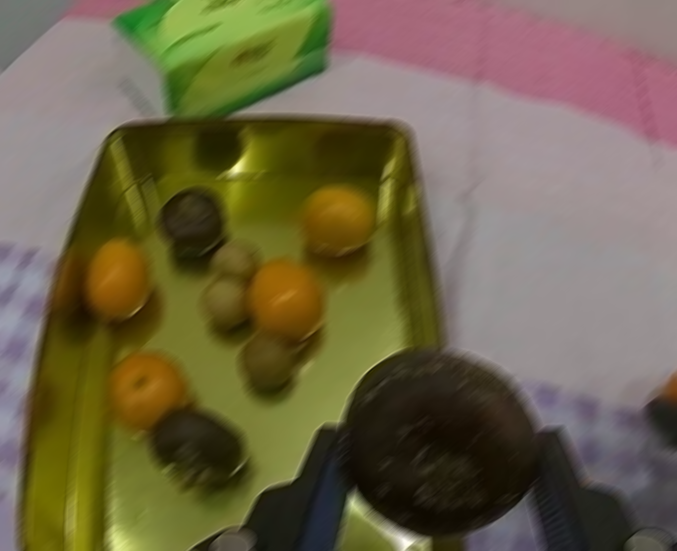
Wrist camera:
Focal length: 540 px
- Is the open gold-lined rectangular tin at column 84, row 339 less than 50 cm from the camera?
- yes
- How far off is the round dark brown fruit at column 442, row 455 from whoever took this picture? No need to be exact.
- Along the camera's viewing axis, the round dark brown fruit at column 442, row 455 is 10 cm out.
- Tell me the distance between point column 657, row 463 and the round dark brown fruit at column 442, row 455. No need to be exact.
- Between point column 657, row 463 and the round dark brown fruit at column 442, row 455, the distance is 21 cm.
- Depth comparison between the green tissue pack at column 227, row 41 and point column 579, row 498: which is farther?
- Of the pair the green tissue pack at column 227, row 41 and point column 579, row 498, the one farther out is the green tissue pack at column 227, row 41.
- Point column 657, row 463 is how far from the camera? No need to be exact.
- Point column 657, row 463 has a depth from the camera of 24 cm.
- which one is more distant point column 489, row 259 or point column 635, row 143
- Between point column 489, row 259 and point column 635, row 143, the more distant from the lens is point column 635, row 143.
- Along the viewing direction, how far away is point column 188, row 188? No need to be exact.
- Looking through the camera, point column 188, row 188 is about 30 cm away.
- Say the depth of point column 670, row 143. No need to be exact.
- The range from the camera to point column 670, row 143 is 39 cm.
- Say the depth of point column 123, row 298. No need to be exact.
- The estimated depth of point column 123, row 298 from the camera is 26 cm.
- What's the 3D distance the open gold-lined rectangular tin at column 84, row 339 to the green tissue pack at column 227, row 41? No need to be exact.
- The green tissue pack at column 227, row 41 lies at a distance from the open gold-lined rectangular tin at column 84, row 339 of about 20 cm.
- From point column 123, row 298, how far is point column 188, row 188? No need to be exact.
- The real-world distance between point column 123, row 298 and point column 188, row 188 is approximately 8 cm.
